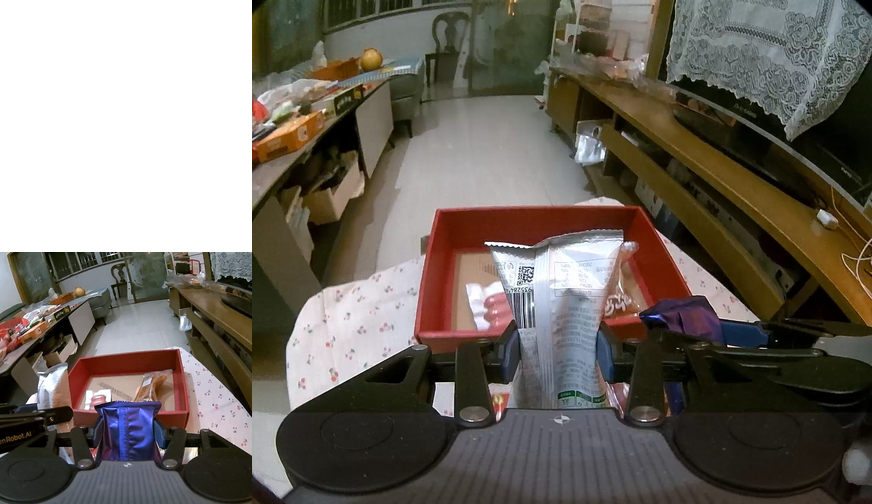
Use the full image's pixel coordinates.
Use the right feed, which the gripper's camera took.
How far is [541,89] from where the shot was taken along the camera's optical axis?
2.324 metres

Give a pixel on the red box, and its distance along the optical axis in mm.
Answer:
[524,221], 382 mm

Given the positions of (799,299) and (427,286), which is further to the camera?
(799,299)

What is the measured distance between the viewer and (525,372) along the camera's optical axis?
0.423 ft

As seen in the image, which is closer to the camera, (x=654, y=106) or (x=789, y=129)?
(x=789, y=129)

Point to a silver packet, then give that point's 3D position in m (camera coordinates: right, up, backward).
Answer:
(562, 295), at (0.001, -0.015, -0.132)

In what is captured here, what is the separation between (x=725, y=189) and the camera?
0.414 meters

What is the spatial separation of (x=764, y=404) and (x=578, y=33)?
1714 mm

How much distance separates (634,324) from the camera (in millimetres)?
267

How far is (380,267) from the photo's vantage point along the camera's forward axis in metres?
0.708

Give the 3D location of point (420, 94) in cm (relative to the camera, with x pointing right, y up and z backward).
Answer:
(-85.2, 101.8, -139.3)

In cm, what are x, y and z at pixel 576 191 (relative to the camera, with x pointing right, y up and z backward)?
(5.7, 26.9, -109.5)

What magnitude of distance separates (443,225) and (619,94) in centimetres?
80.7

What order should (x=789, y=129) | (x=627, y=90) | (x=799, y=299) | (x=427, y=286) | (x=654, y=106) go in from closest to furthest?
(x=427, y=286)
(x=799, y=299)
(x=789, y=129)
(x=654, y=106)
(x=627, y=90)

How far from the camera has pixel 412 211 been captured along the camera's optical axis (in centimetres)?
90.2

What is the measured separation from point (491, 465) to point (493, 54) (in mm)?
2810

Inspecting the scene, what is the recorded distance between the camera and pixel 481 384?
0.240 feet

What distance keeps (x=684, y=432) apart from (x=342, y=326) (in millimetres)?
366

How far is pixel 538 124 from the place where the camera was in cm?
166.4
